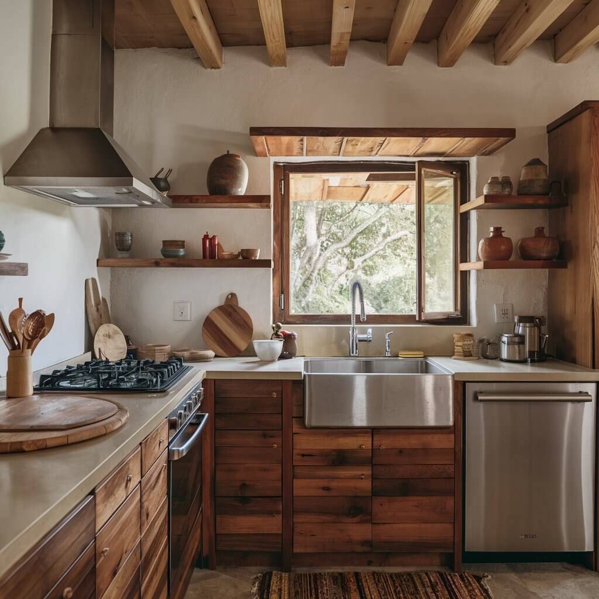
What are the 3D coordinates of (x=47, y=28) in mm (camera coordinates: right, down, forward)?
(-1054, -1132, 2182)

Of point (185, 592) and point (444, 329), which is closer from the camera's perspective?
point (185, 592)

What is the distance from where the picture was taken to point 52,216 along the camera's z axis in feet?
7.44

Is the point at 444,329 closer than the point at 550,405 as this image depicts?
No

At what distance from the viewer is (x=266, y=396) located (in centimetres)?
242

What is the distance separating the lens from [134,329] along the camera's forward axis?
3.01 meters

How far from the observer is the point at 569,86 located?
2980 mm

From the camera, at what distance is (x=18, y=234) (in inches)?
78.5

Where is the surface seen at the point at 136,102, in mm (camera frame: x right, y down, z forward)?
(-936, -1127, 2992)

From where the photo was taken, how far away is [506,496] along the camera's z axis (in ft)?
7.93

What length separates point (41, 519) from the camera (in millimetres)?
881

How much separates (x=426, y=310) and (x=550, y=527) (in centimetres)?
123

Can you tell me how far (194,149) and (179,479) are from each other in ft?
6.16

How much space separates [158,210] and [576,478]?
2552mm

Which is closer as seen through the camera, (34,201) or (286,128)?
(34,201)

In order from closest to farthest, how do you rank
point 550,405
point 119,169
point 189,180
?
point 119,169
point 550,405
point 189,180

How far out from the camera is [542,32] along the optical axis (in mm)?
2674

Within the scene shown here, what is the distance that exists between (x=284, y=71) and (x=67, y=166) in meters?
1.55

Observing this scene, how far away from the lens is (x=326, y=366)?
292 cm

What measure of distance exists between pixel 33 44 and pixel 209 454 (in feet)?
6.15

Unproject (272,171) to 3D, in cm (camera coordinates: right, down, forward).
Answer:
(-16, -75, 304)

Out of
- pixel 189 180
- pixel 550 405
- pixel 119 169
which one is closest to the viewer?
pixel 119 169

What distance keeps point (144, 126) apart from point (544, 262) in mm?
2327
